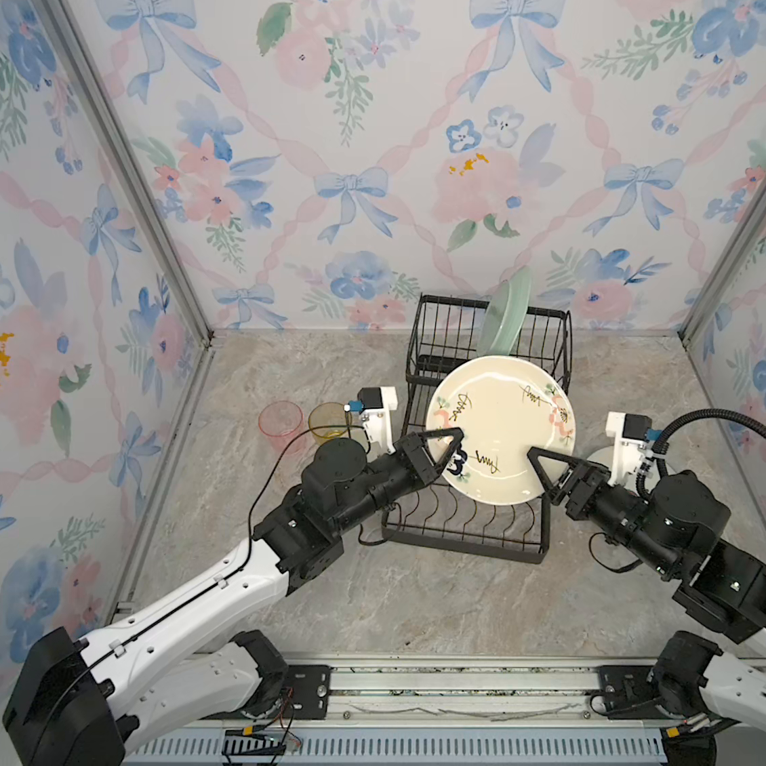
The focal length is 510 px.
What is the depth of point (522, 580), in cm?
86.3
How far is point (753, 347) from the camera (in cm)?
104.0
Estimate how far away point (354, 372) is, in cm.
115.5
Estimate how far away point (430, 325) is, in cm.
93.8
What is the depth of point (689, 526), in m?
0.495
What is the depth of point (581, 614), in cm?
83.0
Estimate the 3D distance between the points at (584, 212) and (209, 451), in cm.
90.0
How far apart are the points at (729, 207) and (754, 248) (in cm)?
10.2
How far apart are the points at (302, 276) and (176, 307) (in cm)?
29.6
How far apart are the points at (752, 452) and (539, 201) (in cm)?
67.8
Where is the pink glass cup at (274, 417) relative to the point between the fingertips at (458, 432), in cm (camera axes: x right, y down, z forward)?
-32.9, -0.2, 27.5
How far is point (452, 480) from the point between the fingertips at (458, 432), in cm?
6.8
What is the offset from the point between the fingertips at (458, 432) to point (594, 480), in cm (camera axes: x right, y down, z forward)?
14.9, 4.6, -10.4
